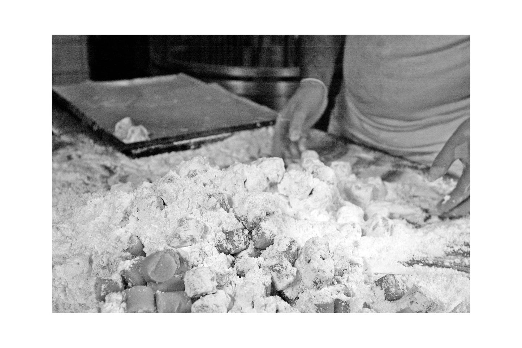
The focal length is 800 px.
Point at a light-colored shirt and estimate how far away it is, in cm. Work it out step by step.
Position in the image: (403, 92)
Opposite edges: (331, 117), (469, 70)
Size in the image = sqrt((469 - 331)^2 + (117 - 70)^2) = 146 px
Real size: about 38.0 cm
Depth = focal length * real size / size in the image = 800 * 38.0 / 146 = 208.2 cm
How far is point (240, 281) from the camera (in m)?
1.61
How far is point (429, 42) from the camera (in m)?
1.98
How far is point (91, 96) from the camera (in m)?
2.23
